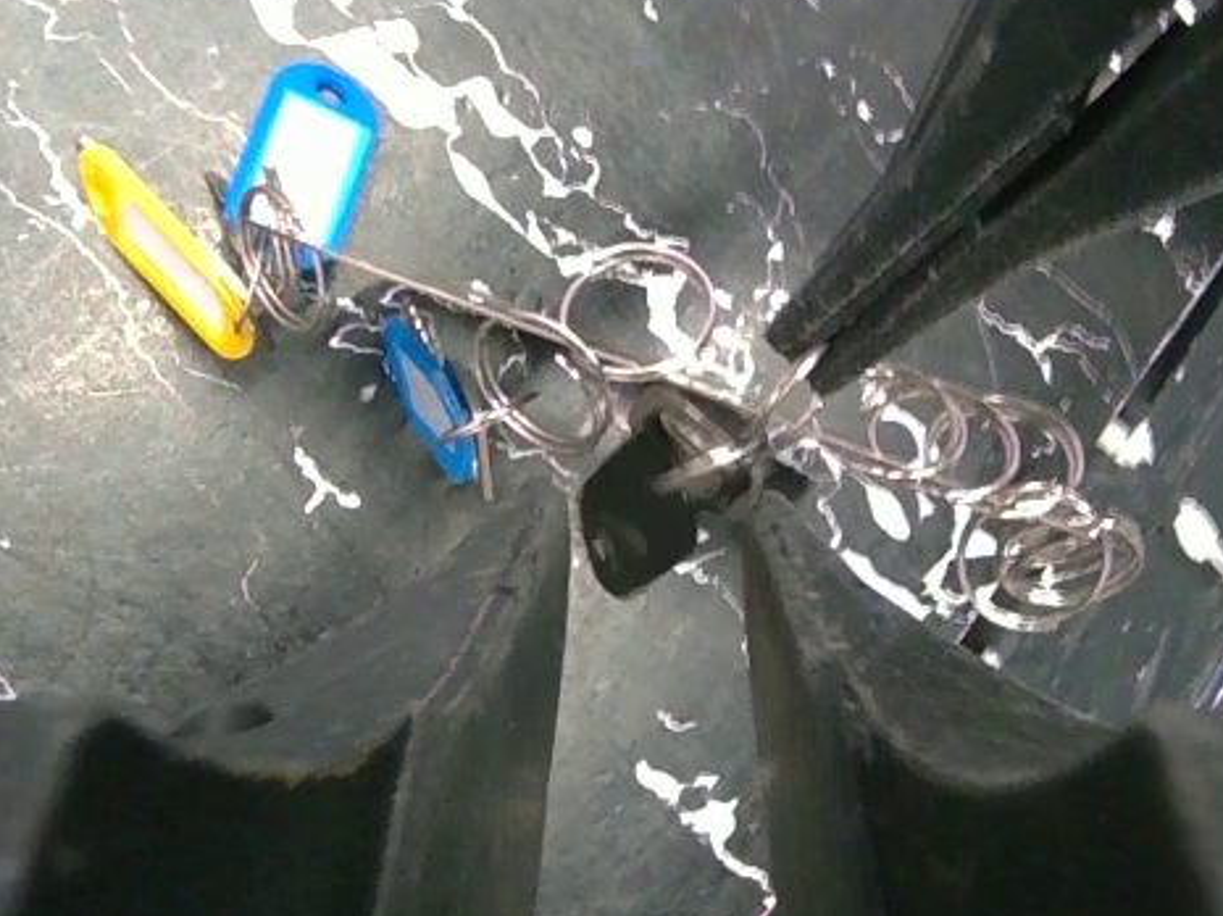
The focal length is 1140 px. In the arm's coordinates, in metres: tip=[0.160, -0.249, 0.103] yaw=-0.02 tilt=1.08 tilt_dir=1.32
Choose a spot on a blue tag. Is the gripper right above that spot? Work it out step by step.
Blue tag: pixel (430, 388)
Spot straight below the gripper: (483, 522)
Error right in the image ~ -0.013 m
Error up in the image ~ 0.026 m
Image right, in the arm's axes = (cos(yaw), sin(yaw)) = (cos(-0.02), sin(-0.02)) = (1.000, -0.020)
Image up, in the arm's axes = (-sin(yaw), cos(yaw)) = (0.020, 1.000)
Move = error right * image right + error up * image up = -0.013 * (1.000, -0.020) + 0.026 * (0.020, 1.000) = (-0.012, 0.026) m
Goal = tip + move = (0.160, -0.249) + (-0.012, 0.026) = (0.148, -0.223) m
Distance to move = sqrt((-0.012)**2 + 0.026**2) = 0.029 m
Lined up (within 0.02 m)? 0.029 >= 0.02, so no
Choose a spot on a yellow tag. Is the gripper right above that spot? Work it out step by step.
Yellow tag: pixel (190, 275)
Spot straight below the gripper: (483, 522)
Error right in the image ~ -0.058 m
Error up in the image ~ 0.044 m
Image right, in the arm's axes = (cos(yaw), sin(yaw)) = (cos(-0.02), sin(-0.02)) = (1.000, -0.020)
Image up, in the arm's axes = (-sin(yaw), cos(yaw)) = (0.020, 1.000)
Move = error right * image right + error up * image up = -0.058 * (1.000, -0.020) + 0.044 * (0.020, 1.000) = (-0.057, 0.045) m
Goal = tip + move = (0.160, -0.249) + (-0.057, 0.045) = (0.103, -0.204) m
Distance to move = sqrt((-0.057)**2 + 0.045**2) = 0.073 m
Lined up (within 0.02 m)? 0.073 >= 0.02, so no
